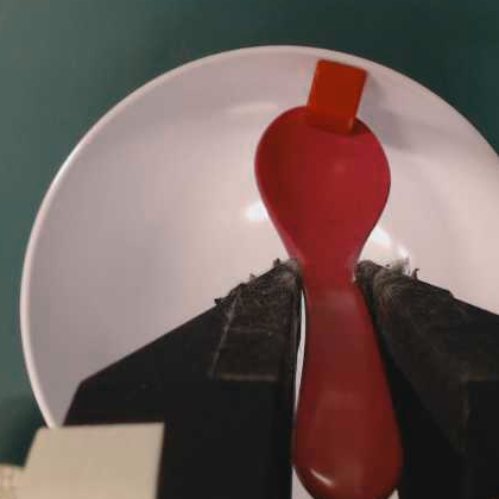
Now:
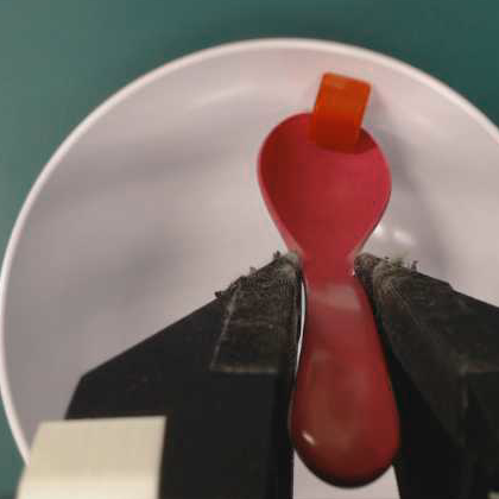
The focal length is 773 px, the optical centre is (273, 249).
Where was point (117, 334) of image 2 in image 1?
[126, 301]
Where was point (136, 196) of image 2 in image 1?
[144, 181]
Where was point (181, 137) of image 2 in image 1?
[187, 127]
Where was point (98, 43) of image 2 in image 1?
out of view
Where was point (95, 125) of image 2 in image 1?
[104, 132]
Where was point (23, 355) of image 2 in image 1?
[41, 342]
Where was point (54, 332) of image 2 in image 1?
[69, 313]
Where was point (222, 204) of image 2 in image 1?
[227, 179]
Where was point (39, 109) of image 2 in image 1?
[55, 59]
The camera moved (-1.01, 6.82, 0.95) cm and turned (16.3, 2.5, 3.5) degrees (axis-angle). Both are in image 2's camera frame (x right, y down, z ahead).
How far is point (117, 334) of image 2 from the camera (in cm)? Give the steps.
Match in image 1: (126, 301)
Lens distortion: small
Corrected for the turn = (126, 301) rotated by (-16.3, -2.5, -3.5) degrees = (91, 545)
Disparity in y = 545 − 334 = 211 px
Pixels from centre = 545 − 249 = 296 px
Depth = (focal length × move down − pixels from centre × move ahead) / disparity = (773 × 6.82 − 296 × 0.95) / 211 = (5271.86 − 281.2) / 211 = 4990.66 / 211 = 23.7 cm
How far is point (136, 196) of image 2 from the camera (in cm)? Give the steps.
Match in image 1: (144, 181)
Lens distortion: small
Corrected for the turn = (144, 181) rotated by (-16.3, -2.5, -3.5) degrees = (109, 413)
Disparity in y = 413 − 196 = 217 px
Pixels from centre = 413 − 249 = 164 px
Depth = (focal length × move down − pixels from centre × move ahead) / disparity = (773 × 6.82 − 164 × 0.95) / 217 = (5271.86 − 155.8) / 217 = 5116.06 / 217 = 23.6 cm
